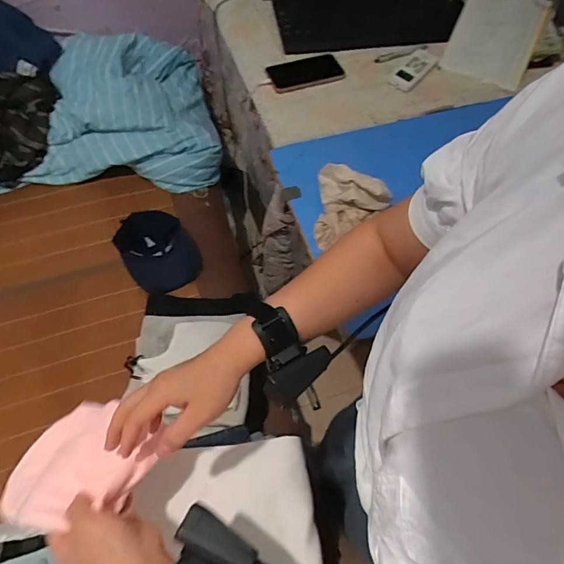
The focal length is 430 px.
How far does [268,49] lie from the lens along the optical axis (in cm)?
96.0

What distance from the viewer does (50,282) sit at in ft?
3.463

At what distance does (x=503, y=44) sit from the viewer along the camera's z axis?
101.4cm

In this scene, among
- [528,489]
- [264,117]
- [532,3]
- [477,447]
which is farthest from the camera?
[532,3]

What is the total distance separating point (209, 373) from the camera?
38.8 cm

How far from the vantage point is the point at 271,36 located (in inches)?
38.94

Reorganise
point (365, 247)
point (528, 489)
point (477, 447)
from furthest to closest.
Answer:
1. point (365, 247)
2. point (477, 447)
3. point (528, 489)

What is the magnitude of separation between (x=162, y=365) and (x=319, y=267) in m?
0.554

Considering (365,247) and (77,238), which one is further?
(77,238)

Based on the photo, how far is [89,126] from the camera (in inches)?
44.31

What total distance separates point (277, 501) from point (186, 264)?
69.7 centimetres

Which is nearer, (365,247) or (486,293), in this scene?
(486,293)

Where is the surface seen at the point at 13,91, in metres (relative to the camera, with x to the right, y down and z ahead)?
(-0.678, -0.482, 1.093)

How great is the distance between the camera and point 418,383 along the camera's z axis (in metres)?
0.264

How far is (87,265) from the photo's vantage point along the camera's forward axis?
1068 millimetres

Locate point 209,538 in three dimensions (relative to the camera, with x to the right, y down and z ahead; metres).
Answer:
(-0.060, 0.213, 0.359)

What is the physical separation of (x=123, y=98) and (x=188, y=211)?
1.097 ft

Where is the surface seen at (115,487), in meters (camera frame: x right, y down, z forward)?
(-0.157, 0.194, 0.408)

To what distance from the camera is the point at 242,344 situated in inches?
15.89

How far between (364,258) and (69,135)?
1047 millimetres

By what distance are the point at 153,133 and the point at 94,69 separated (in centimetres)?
23.5

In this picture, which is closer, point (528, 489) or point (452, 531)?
point (528, 489)

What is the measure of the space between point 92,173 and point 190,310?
1.670 ft
